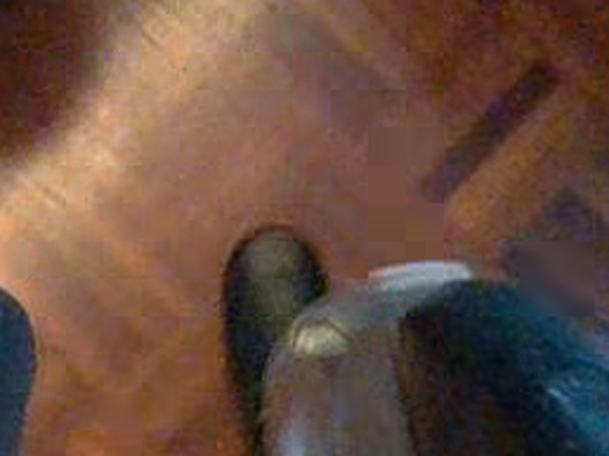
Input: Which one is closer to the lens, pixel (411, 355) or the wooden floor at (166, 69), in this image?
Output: Pixel (411, 355)
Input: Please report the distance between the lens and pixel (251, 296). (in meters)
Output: Around 0.595 m
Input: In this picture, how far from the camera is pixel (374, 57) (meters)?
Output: Around 0.655 m
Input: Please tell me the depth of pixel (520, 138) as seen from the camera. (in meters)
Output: Around 0.662 m
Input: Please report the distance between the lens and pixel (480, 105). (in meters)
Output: Around 0.661 m
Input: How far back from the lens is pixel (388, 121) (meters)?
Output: Around 0.651 m
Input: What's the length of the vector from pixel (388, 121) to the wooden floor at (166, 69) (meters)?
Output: Around 0.152 m
